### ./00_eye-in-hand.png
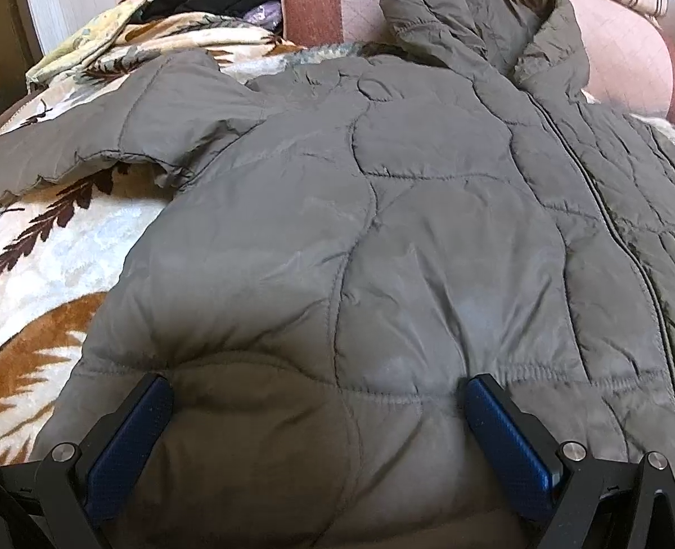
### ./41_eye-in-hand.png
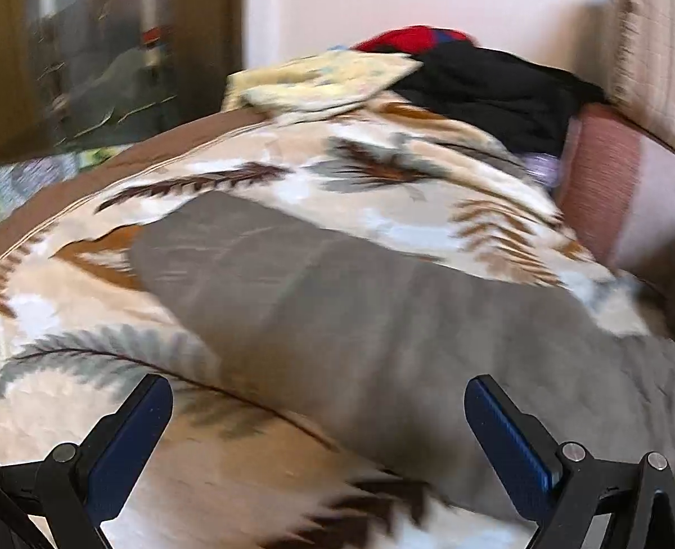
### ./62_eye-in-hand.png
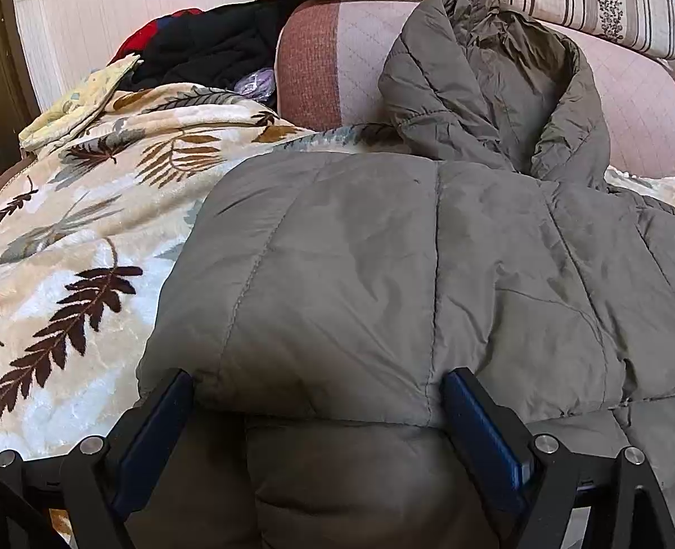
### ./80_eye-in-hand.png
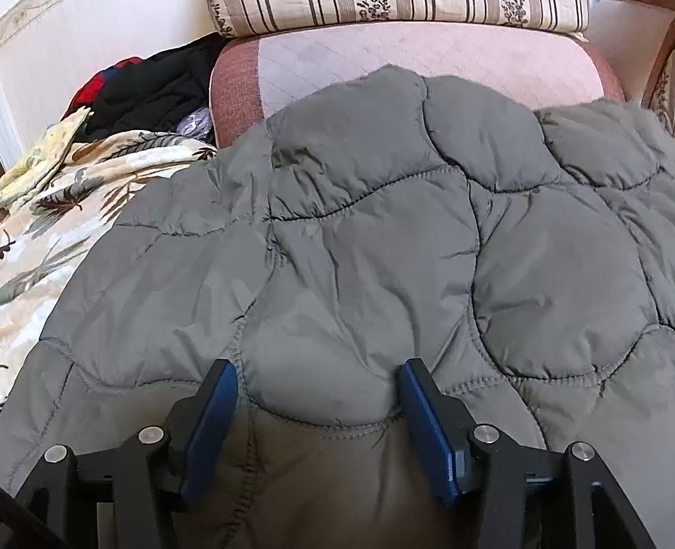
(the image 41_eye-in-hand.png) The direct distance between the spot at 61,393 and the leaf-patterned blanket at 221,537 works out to 141mm.
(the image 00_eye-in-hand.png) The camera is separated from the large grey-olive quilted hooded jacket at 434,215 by 140mm.
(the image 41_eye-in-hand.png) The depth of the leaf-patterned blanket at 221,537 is 131mm.
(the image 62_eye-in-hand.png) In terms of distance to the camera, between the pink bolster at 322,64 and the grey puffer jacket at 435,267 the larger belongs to the pink bolster.
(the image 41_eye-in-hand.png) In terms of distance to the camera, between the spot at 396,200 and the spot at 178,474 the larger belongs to the spot at 396,200.
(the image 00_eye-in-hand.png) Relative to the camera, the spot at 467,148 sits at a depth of 177mm.
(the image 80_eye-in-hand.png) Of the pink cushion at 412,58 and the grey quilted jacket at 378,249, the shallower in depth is the grey quilted jacket.
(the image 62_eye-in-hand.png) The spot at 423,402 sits 99mm from the camera.
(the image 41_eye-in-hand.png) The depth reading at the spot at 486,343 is 192mm.
